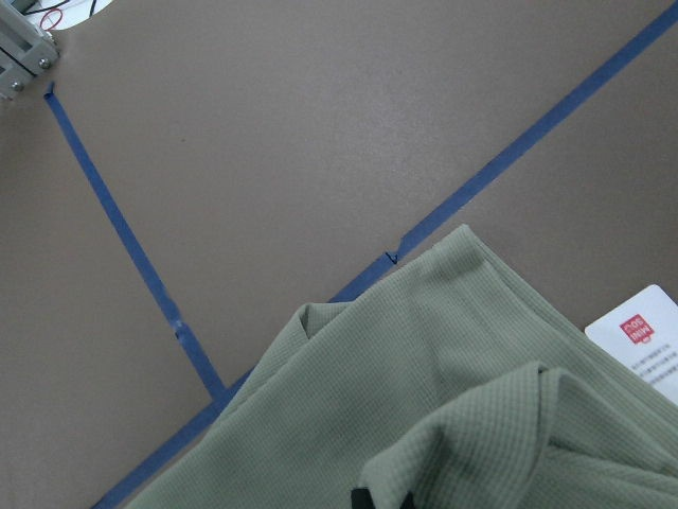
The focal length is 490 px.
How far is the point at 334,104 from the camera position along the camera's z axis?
1.104ft

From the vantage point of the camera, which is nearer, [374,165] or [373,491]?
[373,491]

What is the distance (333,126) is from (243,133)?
7.0 cm

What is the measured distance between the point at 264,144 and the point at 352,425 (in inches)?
7.76

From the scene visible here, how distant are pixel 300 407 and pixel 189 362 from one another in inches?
3.11

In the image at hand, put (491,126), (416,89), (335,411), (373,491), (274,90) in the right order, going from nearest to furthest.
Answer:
(373,491) → (335,411) → (491,126) → (416,89) → (274,90)

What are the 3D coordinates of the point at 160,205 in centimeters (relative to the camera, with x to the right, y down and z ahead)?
(-12.9, -3.4, 35.2)

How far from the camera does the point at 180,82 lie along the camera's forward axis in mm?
397

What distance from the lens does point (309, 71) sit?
0.356 m

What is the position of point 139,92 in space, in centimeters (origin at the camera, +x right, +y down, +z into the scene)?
(-16.8, -13.4, 40.9)

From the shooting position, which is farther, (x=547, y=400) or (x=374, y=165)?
(x=374, y=165)

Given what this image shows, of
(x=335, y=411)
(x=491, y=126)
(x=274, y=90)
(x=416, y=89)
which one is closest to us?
(x=335, y=411)

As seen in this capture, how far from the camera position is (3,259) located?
0.382 m

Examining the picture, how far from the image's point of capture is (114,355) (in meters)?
0.312

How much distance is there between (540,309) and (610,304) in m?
0.032

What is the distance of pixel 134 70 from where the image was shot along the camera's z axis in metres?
0.422

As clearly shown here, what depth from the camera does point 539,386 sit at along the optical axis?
0.626ft

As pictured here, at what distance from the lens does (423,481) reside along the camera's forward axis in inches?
7.37

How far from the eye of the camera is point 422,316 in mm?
255

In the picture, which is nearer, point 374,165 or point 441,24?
point 374,165

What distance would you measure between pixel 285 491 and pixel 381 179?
7.09 inches

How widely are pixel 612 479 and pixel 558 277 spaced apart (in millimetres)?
95

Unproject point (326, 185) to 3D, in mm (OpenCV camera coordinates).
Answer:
(-9, -43, 311)
